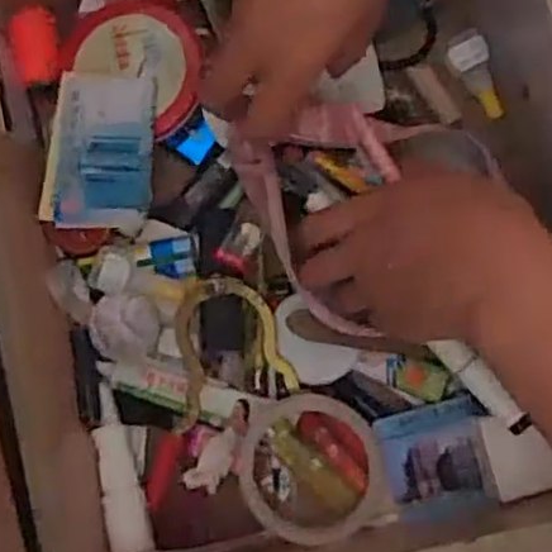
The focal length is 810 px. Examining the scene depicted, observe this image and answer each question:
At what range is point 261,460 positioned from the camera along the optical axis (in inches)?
18.36

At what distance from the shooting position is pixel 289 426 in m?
0.45

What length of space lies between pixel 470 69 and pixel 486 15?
0.03 meters

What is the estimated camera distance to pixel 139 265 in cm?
46.3

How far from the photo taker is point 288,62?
349 millimetres

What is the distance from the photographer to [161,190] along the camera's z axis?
47.8cm

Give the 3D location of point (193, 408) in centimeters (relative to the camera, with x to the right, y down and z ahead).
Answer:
(-4.7, 7.3, 46.2)

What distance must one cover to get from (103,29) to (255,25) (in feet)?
0.47

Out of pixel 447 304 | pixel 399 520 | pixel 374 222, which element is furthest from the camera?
pixel 399 520

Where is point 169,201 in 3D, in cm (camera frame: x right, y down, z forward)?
(-6.4, -4.4, 48.0)

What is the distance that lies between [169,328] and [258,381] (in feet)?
0.19

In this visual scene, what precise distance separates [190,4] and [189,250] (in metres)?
0.15

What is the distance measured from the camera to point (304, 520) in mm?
451

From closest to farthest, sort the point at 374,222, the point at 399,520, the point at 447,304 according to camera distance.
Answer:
1. the point at 447,304
2. the point at 374,222
3. the point at 399,520

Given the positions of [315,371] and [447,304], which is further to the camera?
[315,371]

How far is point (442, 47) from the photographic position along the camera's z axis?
457 millimetres

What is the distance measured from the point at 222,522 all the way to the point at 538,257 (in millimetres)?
256

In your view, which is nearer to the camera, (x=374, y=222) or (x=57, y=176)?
(x=374, y=222)

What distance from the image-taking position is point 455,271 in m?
0.32

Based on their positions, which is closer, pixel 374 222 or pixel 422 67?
pixel 374 222

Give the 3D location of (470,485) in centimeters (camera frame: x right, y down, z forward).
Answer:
(10.1, 10.9, 43.6)

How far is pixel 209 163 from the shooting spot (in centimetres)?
47.2

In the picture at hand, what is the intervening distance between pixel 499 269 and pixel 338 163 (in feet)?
0.41
